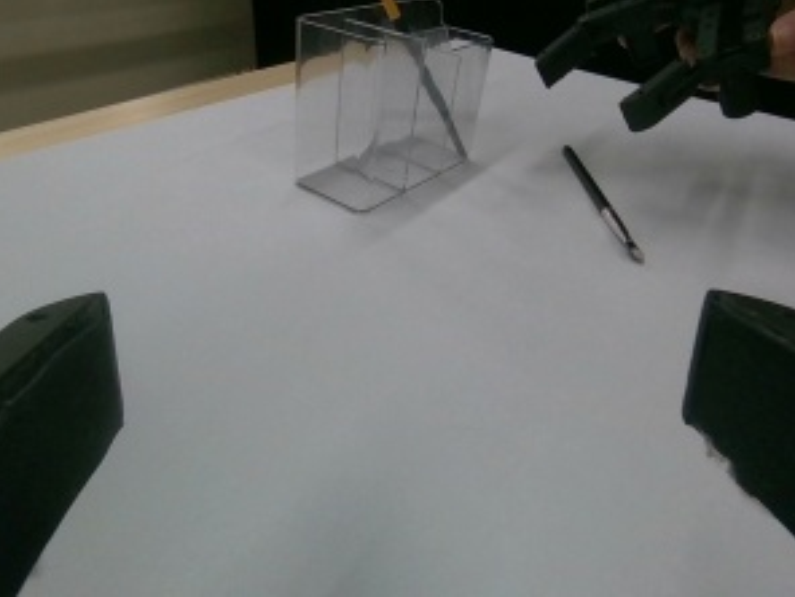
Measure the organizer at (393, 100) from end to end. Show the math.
Real size ≈ 11.6 cm
Edges: (394, 17), (394, 197)
Size in the image = 197 − 17 = 180 px
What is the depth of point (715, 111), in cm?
55.8
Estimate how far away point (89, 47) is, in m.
1.51
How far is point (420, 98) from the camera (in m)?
0.34
